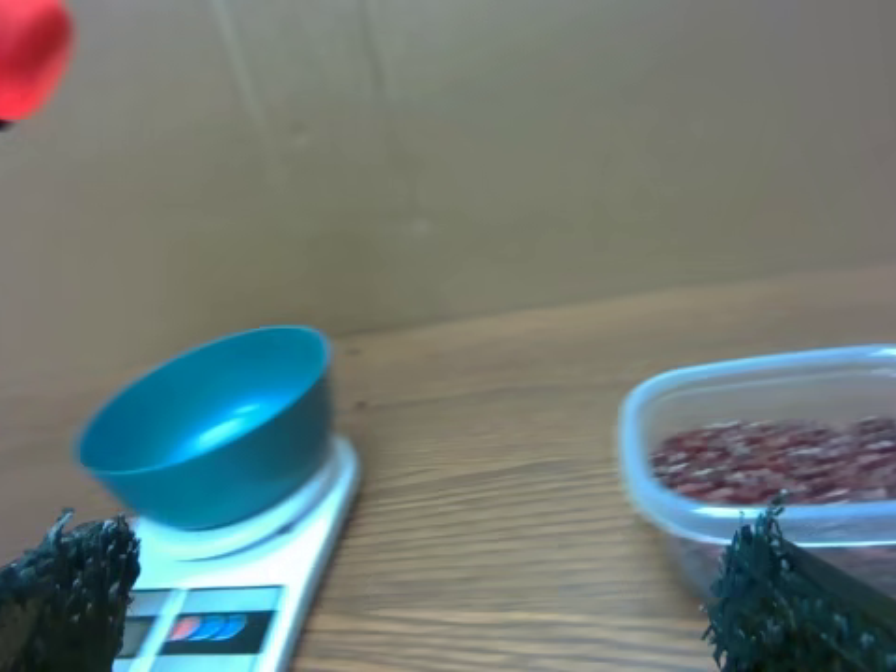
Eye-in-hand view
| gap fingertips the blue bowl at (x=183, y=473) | 264mm |
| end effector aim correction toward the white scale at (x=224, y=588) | 119mm to the left, 201mm down |
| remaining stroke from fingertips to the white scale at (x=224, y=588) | 177mm |
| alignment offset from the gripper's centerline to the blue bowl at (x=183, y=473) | 134mm to the left, 129mm down |
